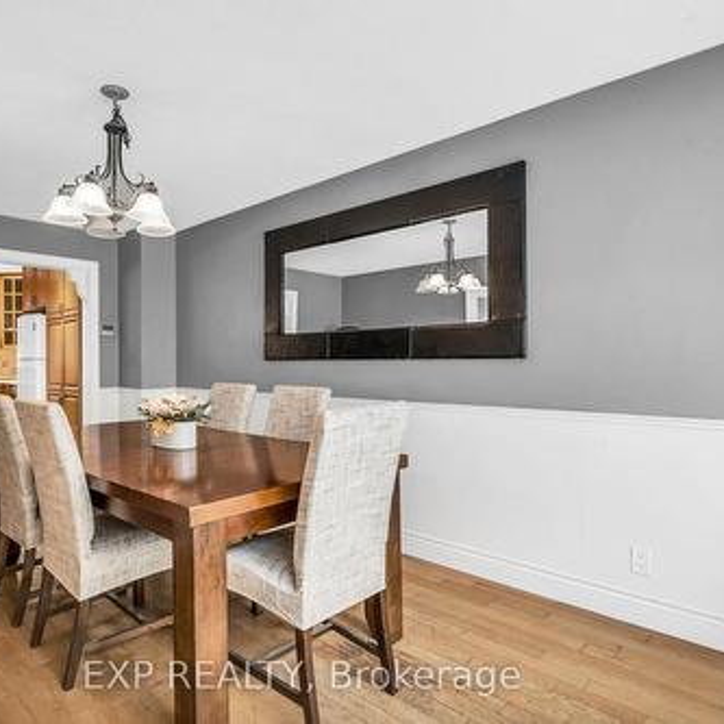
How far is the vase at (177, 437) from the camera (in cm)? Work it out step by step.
Edge pixels: (150, 435), (197, 435)
Actual span ≈ 21.3 cm
Span in the image = 197 − 150 = 47 px
Focal length ≈ 520 px
Distance from the camera = focal length × actual span ÷ span in the image = 520 × 21.3 ÷ 47 = 235.7 cm
